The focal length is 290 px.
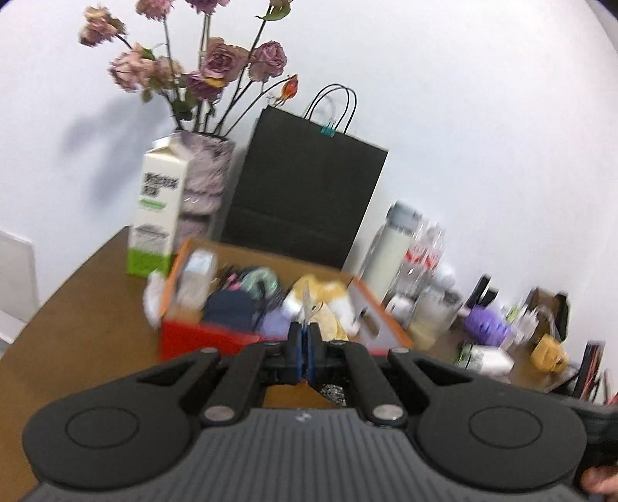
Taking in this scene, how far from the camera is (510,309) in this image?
2.969 ft

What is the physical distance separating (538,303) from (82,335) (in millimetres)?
1376

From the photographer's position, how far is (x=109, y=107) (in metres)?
0.476

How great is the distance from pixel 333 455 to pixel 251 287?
410mm

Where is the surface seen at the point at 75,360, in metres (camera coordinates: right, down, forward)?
(-0.252, 0.112, 0.226)

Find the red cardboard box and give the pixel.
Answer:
(209, 342)

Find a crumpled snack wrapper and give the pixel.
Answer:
(323, 317)

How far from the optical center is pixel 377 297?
57.8 centimetres

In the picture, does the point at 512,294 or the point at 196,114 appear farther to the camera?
the point at 512,294

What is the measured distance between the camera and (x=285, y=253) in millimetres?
566

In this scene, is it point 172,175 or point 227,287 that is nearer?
point 172,175

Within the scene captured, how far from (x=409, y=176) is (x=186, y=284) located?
55.9 cm

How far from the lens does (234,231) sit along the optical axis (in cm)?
53.3

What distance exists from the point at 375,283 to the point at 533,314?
2.259 ft

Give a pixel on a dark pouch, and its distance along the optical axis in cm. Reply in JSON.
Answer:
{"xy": [230, 305], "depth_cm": 37.8}

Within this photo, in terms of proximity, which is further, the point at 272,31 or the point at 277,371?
the point at 272,31

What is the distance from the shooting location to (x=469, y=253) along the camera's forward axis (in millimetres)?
788

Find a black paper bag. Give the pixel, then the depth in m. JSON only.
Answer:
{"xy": [301, 201], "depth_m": 0.534}

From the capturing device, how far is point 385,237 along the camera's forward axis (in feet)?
1.800

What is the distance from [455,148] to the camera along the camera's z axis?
25.42 inches

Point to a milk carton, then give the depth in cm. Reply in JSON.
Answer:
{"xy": [158, 216], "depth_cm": 38.8}

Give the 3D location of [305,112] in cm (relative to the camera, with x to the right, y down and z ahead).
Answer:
(-0.1, -31.2, 56.0)
